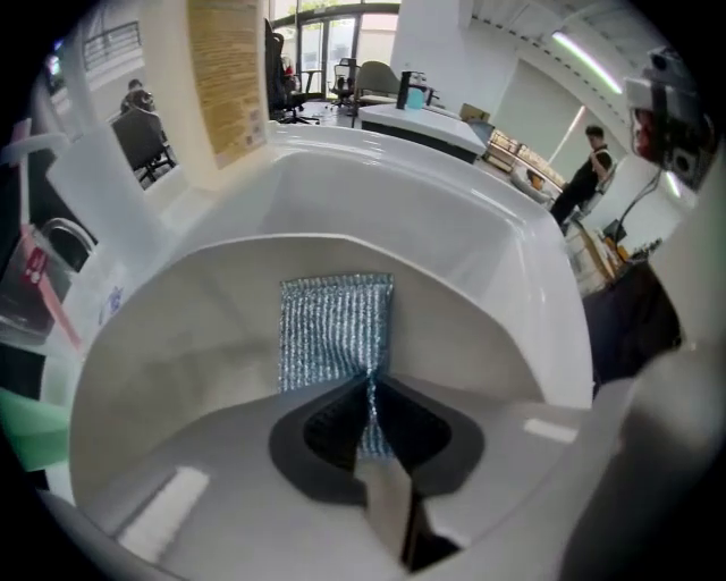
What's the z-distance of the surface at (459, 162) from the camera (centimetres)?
17.2 centimetres.
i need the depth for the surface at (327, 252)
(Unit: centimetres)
12.2 centimetres.
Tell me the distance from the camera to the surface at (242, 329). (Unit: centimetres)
13.3 centimetres.
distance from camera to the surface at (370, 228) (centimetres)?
21.9 centimetres.
